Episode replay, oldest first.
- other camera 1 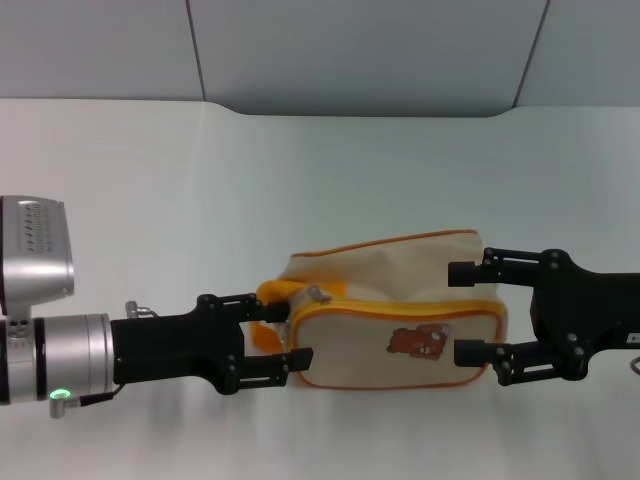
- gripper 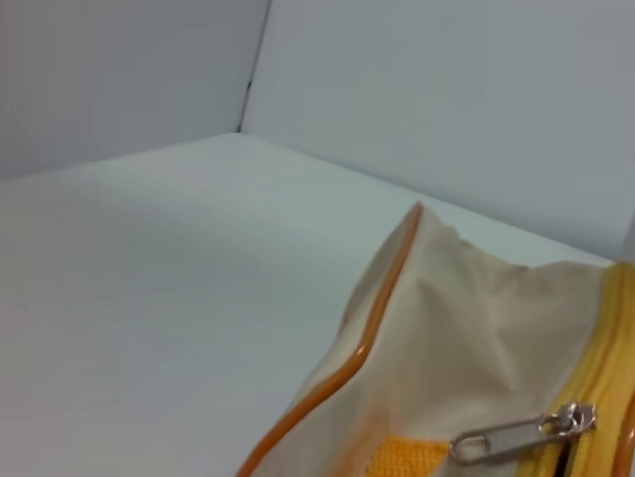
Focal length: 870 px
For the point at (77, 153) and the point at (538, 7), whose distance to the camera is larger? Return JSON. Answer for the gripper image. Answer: {"value": "point at (538, 7)"}
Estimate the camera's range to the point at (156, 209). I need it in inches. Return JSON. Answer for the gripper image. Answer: {"value_in": 24.9}
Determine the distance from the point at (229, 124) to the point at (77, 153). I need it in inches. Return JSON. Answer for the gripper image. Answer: {"value_in": 10.8}
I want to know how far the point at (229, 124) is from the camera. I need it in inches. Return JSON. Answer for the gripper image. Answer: {"value_in": 36.4}
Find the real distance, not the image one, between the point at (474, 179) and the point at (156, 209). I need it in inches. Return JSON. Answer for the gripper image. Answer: {"value_in": 14.5}
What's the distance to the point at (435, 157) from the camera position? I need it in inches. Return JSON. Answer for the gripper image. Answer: {"value_in": 34.8}
